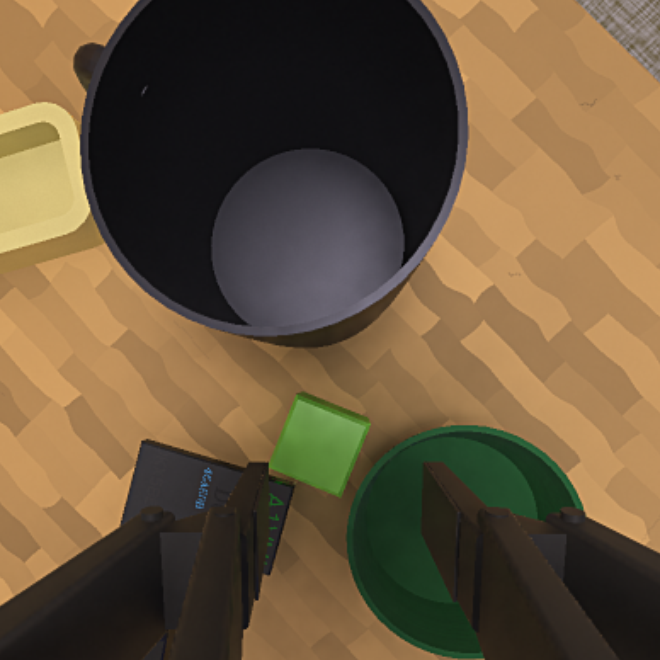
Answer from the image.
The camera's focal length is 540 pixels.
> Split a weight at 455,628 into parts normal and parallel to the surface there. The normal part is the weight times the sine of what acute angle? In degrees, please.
12
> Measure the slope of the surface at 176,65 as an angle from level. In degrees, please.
90
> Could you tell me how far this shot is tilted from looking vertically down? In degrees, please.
5
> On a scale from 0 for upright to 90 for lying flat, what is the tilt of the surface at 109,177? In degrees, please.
0
